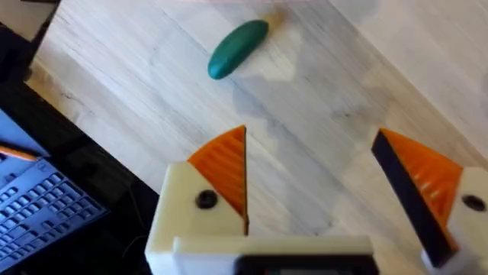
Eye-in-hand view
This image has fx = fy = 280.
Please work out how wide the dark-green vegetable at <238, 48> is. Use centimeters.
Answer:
3.6 centimeters
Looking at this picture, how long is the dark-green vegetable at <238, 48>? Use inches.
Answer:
3.7 inches
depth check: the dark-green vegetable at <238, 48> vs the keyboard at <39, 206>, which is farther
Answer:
the keyboard
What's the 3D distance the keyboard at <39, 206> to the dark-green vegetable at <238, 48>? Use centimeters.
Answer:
43.1 centimeters
